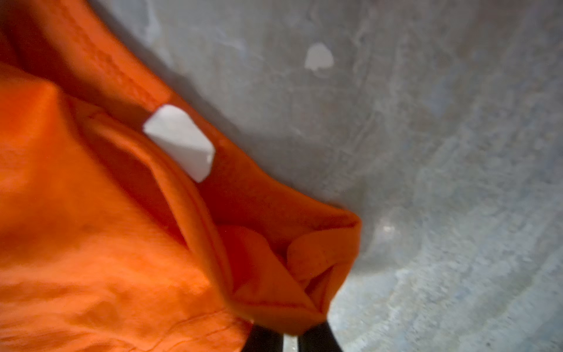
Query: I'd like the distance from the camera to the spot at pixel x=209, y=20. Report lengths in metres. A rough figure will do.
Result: 0.06m
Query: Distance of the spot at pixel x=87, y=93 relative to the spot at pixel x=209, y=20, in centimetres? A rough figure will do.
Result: 5cm
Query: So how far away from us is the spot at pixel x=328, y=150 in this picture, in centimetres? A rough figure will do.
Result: 7cm
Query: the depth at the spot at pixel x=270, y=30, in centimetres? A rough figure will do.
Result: 6cm
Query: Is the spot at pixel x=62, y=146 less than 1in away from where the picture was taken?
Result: No
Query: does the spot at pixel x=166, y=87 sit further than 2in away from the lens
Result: Yes
